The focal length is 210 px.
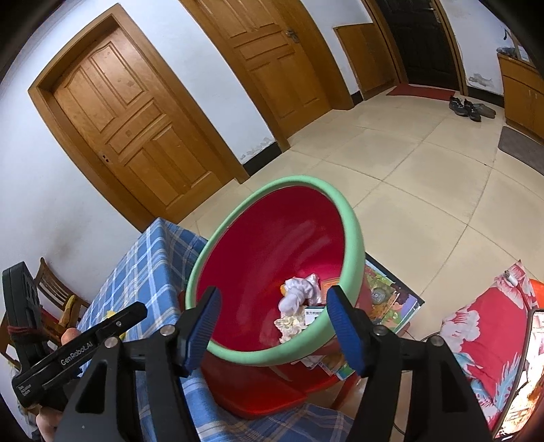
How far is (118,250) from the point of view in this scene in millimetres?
1405

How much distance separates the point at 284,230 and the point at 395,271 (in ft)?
1.73

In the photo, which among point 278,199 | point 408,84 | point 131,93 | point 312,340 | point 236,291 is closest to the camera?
point 312,340

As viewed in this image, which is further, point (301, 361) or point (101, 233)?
point (101, 233)

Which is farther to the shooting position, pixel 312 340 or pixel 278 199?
pixel 278 199

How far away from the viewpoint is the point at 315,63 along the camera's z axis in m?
1.50

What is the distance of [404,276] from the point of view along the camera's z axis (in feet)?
2.03

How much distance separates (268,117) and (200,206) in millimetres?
973

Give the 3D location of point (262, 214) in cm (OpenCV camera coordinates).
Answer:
(-1.7, -3.5, 33.8)

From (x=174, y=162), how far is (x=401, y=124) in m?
1.83

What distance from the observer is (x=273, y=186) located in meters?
0.30

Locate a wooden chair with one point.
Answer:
(54, 295)

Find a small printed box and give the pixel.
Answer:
[313, 314]

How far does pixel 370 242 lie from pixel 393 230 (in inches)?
4.55

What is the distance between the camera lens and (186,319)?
0.08m

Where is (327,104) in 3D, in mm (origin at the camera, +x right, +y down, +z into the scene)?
(587, -1402, 1854)

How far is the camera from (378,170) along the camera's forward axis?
39.75 inches

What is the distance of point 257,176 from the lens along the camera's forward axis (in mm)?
1599

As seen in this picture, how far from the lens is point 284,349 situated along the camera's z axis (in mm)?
162

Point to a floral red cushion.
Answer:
(490, 340)
